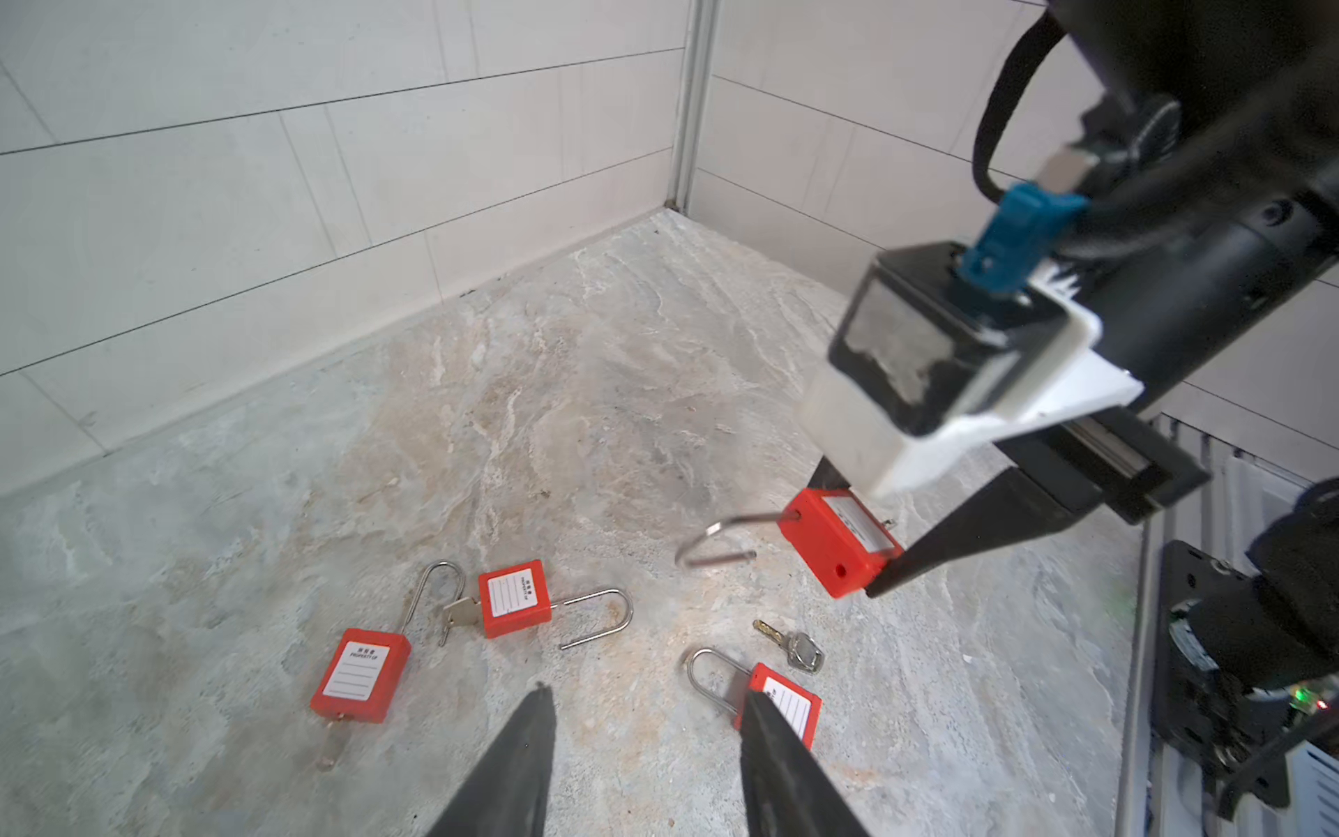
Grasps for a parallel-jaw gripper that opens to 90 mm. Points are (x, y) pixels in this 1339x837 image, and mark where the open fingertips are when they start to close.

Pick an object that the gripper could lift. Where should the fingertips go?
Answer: [[319, 658], [423, 689]]

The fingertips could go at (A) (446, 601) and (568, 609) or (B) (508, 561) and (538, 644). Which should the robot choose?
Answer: B

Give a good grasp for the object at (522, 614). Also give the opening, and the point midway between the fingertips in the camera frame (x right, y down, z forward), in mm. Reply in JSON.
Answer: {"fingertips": [[497, 673], [516, 547]], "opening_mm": 88, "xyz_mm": [-100, 109, 341]}

